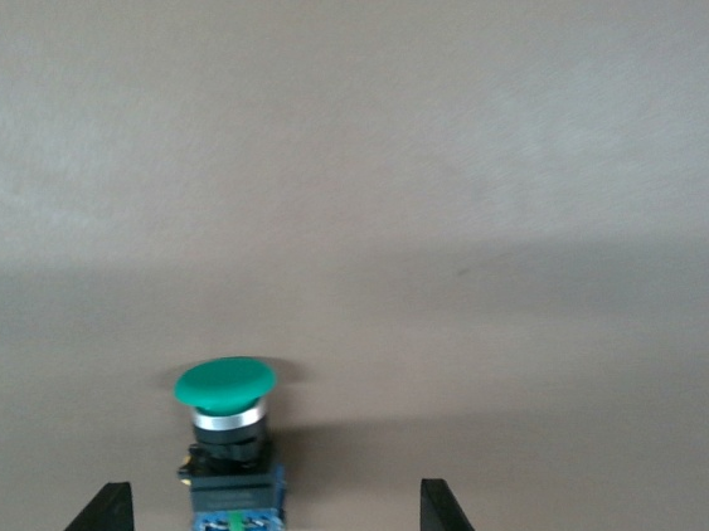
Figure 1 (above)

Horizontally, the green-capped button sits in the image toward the left.
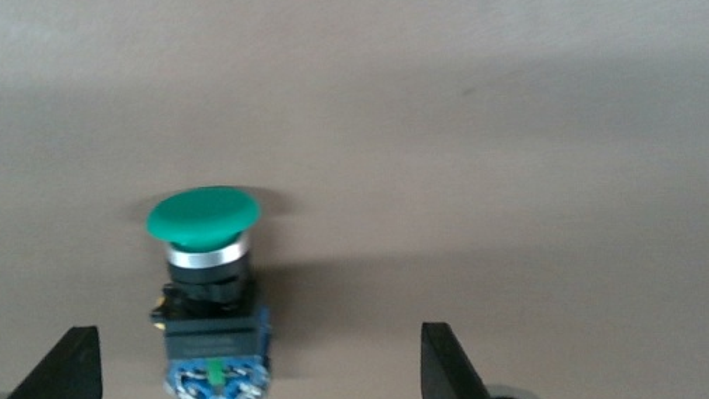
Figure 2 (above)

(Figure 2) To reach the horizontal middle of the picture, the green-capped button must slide right.
